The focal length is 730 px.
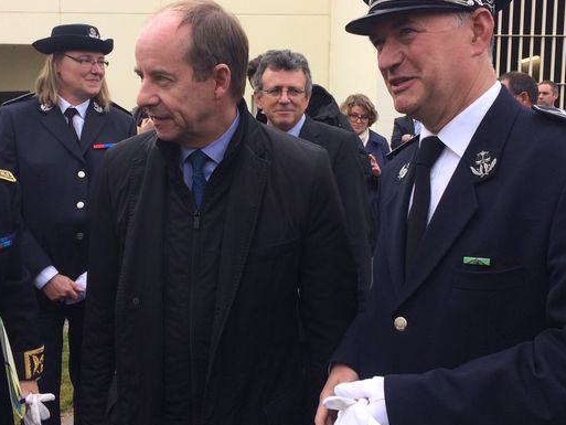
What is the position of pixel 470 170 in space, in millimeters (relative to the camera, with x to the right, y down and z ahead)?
(427, -96, 1681)

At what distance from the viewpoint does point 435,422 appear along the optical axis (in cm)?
152

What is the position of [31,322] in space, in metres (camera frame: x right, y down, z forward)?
(-0.95, 0.42, 2.77)

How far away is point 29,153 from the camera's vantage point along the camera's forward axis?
3629 millimetres

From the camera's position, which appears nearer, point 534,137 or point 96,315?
point 534,137

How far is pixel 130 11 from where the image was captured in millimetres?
12637

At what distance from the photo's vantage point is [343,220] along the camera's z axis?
238 cm

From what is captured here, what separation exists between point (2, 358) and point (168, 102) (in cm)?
122

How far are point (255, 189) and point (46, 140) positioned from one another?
184 cm

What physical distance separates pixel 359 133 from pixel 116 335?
5243 millimetres

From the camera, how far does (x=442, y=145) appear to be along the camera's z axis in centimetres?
181

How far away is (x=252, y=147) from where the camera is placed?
2.31 metres

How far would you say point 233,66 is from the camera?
227 cm

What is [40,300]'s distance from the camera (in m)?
3.59

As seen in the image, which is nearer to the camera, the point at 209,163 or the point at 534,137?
the point at 534,137

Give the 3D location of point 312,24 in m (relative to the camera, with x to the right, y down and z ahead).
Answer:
(0.51, -3.22, 12.62)

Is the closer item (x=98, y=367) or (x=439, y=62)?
(x=439, y=62)

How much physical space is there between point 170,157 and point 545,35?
26.4ft

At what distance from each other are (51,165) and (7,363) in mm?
1310

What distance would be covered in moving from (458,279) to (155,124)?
105 cm

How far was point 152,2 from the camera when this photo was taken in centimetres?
1260

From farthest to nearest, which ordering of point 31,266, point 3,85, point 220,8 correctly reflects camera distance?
1. point 3,85
2. point 31,266
3. point 220,8

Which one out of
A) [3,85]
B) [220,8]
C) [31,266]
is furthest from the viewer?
[3,85]
